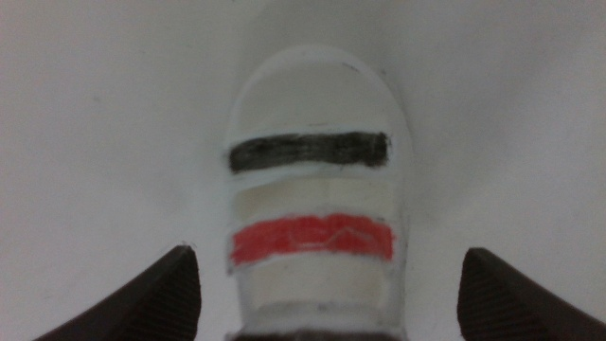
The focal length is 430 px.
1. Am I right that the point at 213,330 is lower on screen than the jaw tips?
Yes.
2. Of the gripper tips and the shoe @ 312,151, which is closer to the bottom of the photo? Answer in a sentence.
The gripper tips are closer to the bottom edge than the shoe @ 312,151.
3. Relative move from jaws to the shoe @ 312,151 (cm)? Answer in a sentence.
The gripper-frame move from the fingertips to the shoe @ 312,151 is 0.4 centimeters to the left, 3.5 centimeters up and 1.0 centimeters forward.
